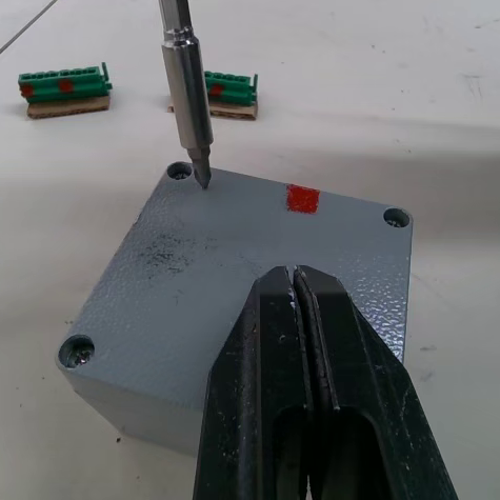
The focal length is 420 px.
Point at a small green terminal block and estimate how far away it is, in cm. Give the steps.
Pixel: (75, 83)
Edges: (63, 70), (67, 99)
Size in pixels = √((67 − 63)² + (99 − 70)²) = 29 px
Physical size ≈ 1.6 cm
Distance from the camera = focal length × physical size ÷ size in pixels = 420 × 1.6 ÷ 29 = 23.2 cm
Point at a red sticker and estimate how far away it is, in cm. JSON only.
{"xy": [301, 199], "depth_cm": 12.1}
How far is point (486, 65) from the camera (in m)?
0.285
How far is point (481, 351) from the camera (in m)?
0.152
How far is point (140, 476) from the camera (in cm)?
12.1
